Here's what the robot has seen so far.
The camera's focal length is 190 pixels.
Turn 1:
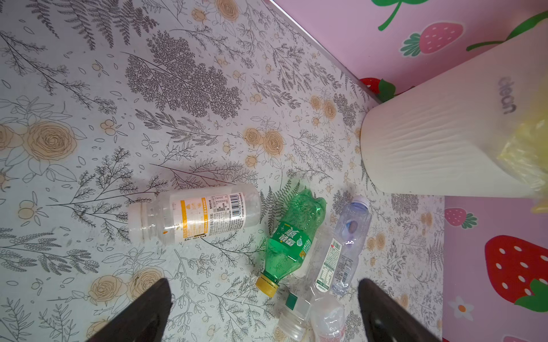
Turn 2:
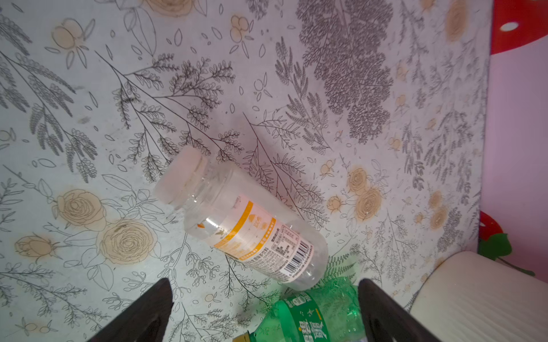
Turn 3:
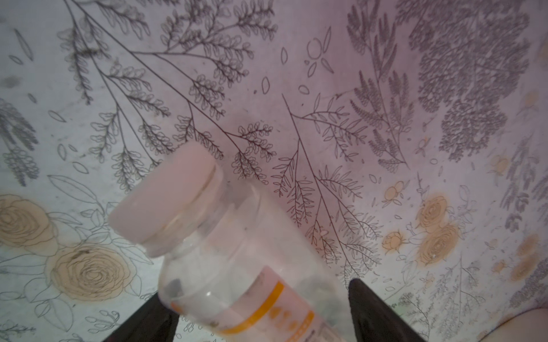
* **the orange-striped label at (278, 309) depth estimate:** 0.067 meters
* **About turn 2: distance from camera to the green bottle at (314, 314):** 0.202 meters
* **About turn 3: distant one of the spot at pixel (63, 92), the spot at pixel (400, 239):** the spot at pixel (400, 239)
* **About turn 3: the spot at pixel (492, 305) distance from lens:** 0.247 meters
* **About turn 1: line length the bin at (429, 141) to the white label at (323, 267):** 0.283 meters
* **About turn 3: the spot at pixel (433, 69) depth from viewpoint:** 0.113 meters
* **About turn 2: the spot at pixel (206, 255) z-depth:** 0.188 meters
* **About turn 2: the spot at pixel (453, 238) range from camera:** 0.355 meters
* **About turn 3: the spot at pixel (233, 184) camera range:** 0.109 meters
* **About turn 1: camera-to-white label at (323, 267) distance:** 0.301 meters
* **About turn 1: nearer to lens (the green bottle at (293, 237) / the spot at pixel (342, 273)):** the green bottle at (293, 237)
